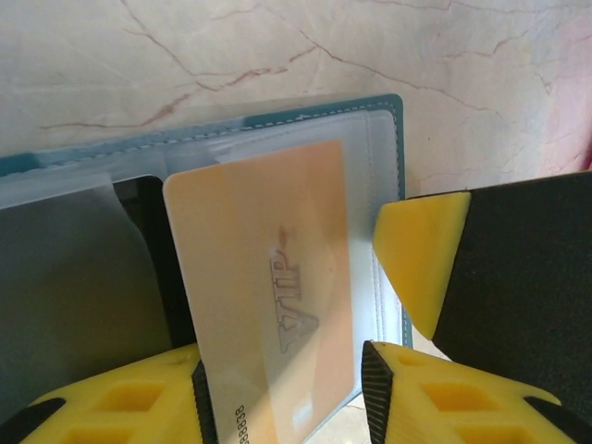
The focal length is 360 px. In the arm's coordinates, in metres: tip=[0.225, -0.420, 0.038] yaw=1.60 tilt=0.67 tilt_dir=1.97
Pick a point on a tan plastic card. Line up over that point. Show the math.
Tan plastic card: pixel (268, 277)
Spot straight below the gripper: (284, 353)
Error right in the image ~ -0.004 m
Error up in the image ~ 0.023 m
Image right, in the arm's axes = (cos(yaw), sin(yaw)) = (cos(1.60), sin(1.60)) = (-0.029, 1.000)
Image up, in the arm's axes = (-sin(yaw), cos(yaw)) = (-1.000, -0.029)
Move = error right * image right + error up * image up = -0.004 * (-0.029, 1.000) + 0.023 * (-1.000, -0.029) = (-0.023, -0.005) m
Goal = tip + move = (0.225, -0.420) + (-0.023, -0.005) = (0.202, -0.425) m
Length of the move = sqrt((-0.023)**2 + (-0.005)**2) = 0.024 m
Lined up already (within 0.02 m)? 0.024 >= 0.02, so no
